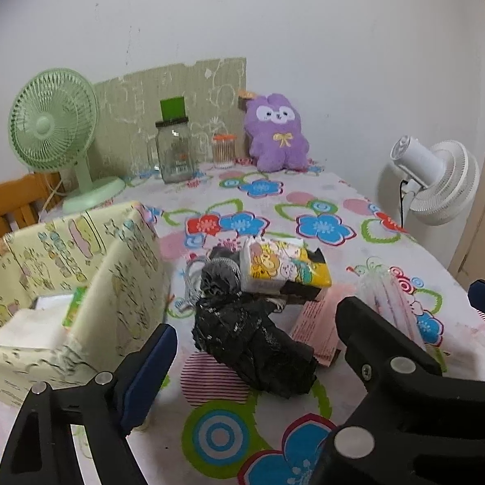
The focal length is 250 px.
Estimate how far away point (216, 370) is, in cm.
17.3
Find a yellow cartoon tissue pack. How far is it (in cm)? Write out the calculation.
Position in the image: (274, 267)
Edge pixels: (240, 261), (329, 273)
Size in pixels = √((329 - 240)² + (273 - 261)²) = 90 px
Actual size ≈ 7.6 cm
Distance = focal length × actual size / size in pixels = 250 × 7.6 / 90 = 21.1 cm
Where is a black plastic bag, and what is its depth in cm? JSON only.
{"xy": [233, 328], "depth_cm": 16.8}
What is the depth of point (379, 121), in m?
0.636
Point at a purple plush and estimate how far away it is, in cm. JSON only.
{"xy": [278, 146], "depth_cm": 50.1}
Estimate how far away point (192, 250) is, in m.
0.298
